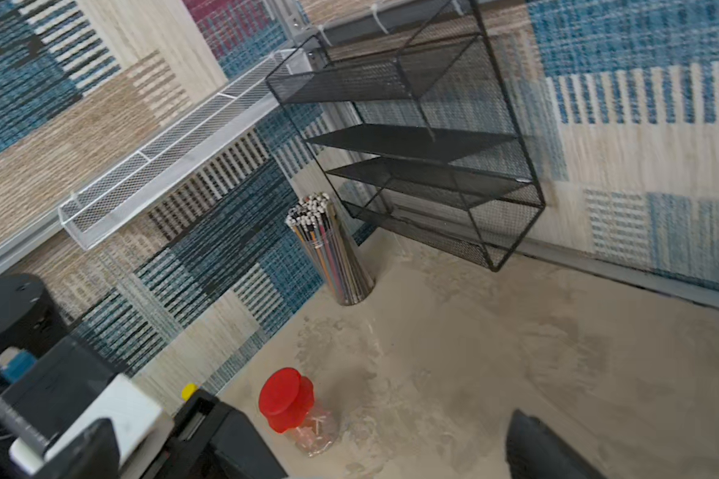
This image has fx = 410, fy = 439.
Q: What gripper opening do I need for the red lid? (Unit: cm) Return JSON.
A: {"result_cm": 6.6}
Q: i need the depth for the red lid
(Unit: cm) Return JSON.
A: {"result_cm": 52.2}
